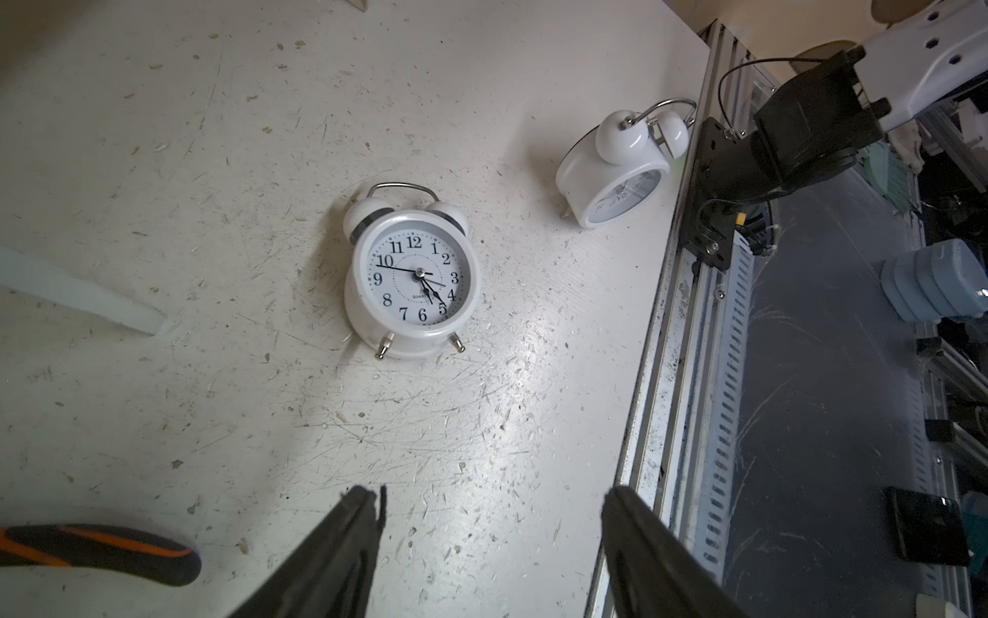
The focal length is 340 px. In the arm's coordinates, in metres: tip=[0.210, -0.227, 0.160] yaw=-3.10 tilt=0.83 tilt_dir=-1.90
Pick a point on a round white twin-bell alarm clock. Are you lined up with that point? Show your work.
Round white twin-bell alarm clock: pixel (615, 166)
Where the gripper would land if lowered vertically: (409, 454)
Offset right in the image ~ 0.127 m
Offset up in the image ~ 0.189 m
Image right, in the arm's axes = (cos(yaw), sin(yaw)) = (cos(-3.10), sin(-3.10)) = (-0.999, -0.042)
Image up, in the arm's axes = (-sin(yaw), cos(yaw)) = (0.042, -0.999)
Move = offset right * image right + offset up * image up = 0.127 * (-0.999, -0.042) + 0.189 * (0.042, -0.999) = (-0.119, -0.194) m
New position = tip + move = (0.210, -0.227) + (-0.119, -0.194) = (0.091, -0.421) m
Distance to move = sqrt((-0.119)**2 + (-0.194)**2) = 0.228 m
Lined up (within 0.02 m)? 0.228 >= 0.02, so no
